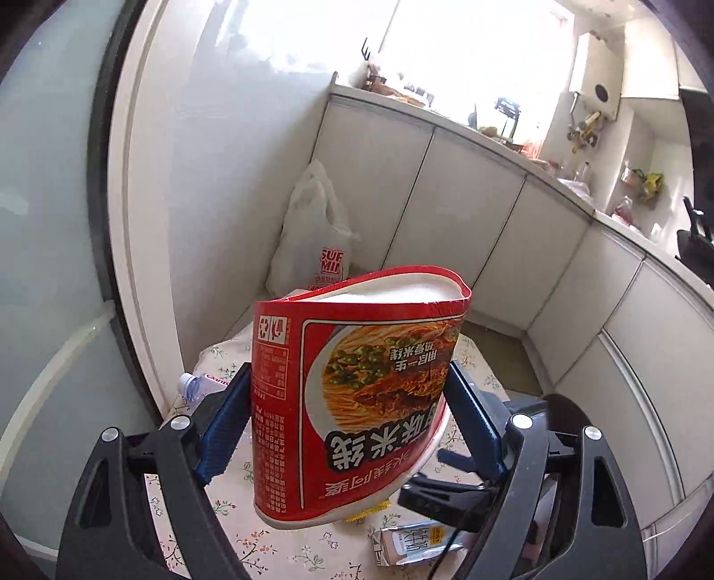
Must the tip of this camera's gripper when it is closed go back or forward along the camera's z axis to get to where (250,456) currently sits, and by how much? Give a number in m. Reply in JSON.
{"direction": "forward", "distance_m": 0.157}

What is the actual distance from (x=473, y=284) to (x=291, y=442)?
1.182 meters

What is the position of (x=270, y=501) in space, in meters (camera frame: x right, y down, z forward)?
(-0.030, 0.076, 0.077)

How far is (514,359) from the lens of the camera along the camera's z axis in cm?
108.9

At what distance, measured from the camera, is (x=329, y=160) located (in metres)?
0.946

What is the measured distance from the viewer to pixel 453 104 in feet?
3.955

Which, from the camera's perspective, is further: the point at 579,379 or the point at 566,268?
the point at 566,268

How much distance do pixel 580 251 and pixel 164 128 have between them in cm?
139.4

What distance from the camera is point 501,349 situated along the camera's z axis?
1129mm

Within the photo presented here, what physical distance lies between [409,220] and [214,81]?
852 mm

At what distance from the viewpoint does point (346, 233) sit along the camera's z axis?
912mm

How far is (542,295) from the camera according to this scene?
3.520ft

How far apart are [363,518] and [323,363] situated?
0.311m

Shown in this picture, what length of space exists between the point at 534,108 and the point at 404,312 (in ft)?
6.103

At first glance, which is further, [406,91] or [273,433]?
[406,91]

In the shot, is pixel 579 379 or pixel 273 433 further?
pixel 579 379

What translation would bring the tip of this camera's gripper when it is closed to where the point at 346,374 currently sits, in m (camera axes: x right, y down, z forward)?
(-0.001, -0.011, -0.051)

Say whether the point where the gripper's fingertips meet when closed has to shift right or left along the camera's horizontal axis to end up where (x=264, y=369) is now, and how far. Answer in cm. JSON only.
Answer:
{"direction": "left", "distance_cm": 2.7}

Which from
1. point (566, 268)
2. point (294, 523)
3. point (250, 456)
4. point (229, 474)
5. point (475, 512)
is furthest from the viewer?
point (566, 268)

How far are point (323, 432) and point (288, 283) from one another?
0.889 metres

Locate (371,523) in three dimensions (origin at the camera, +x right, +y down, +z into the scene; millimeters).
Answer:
(25, 280, 252)

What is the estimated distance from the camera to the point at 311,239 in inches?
35.14

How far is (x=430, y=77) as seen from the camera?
3.793 feet

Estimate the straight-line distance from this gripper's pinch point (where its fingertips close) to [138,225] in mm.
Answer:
211

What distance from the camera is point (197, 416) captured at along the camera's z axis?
0.076 metres

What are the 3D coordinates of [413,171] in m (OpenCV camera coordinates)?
(0.229, -0.457, 0.922)

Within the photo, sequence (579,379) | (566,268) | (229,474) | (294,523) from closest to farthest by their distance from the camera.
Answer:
(294,523) < (229,474) < (579,379) < (566,268)
